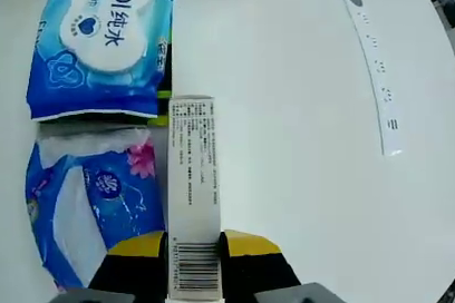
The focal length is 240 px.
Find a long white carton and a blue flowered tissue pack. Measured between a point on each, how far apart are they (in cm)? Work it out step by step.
Long white carton: pixel (193, 189), depth ≈ 12.0 cm
Blue flowered tissue pack: pixel (87, 201), depth ≈ 12.5 cm
Difference in the image plane ≈ 6.4 cm
Depth difference = 12.5 - 12.0 = 0.5 cm
Straight-line distance = sqrt(difference in the image plane^2 + depth difference^2) = sqrt(6.4^2 + 0.5^2) = 6.4 cm
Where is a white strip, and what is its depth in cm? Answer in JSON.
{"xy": [373, 56], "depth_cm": 25.1}
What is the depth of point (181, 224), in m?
0.11
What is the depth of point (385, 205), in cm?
21.4
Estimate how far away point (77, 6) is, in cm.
15.9
